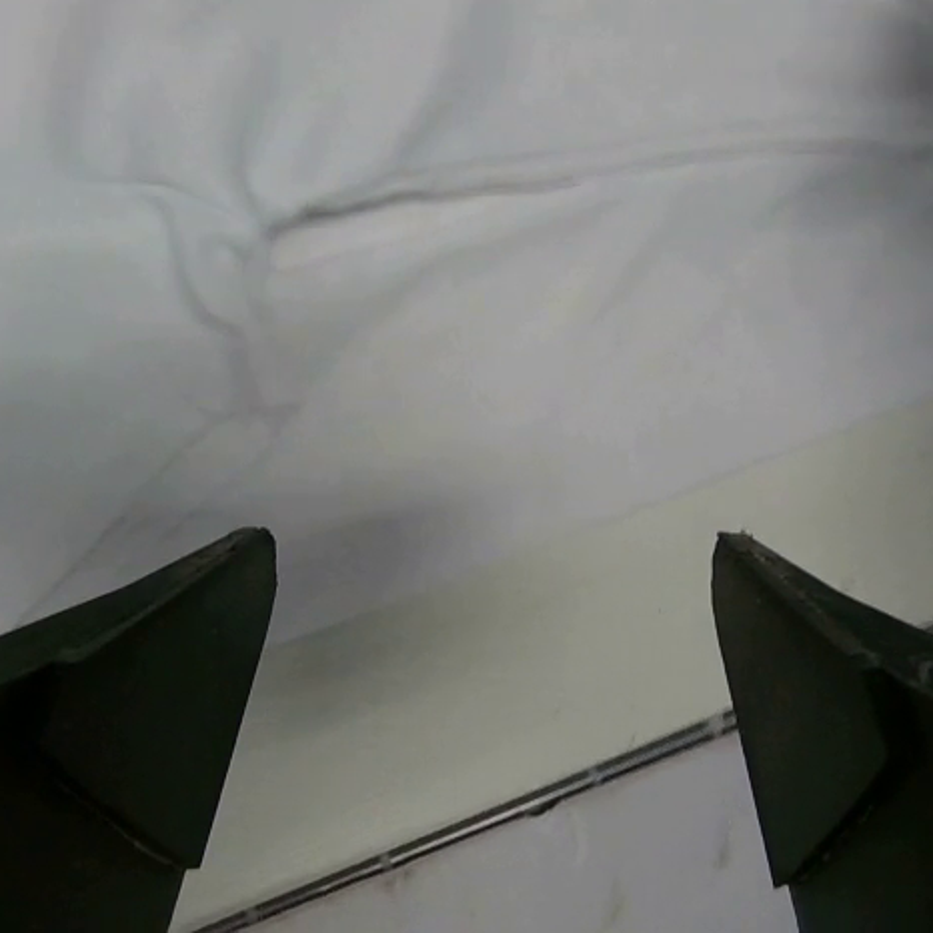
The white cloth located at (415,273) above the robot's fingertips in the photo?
yes
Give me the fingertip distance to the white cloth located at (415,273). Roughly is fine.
about 13 cm
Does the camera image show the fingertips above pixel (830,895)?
yes
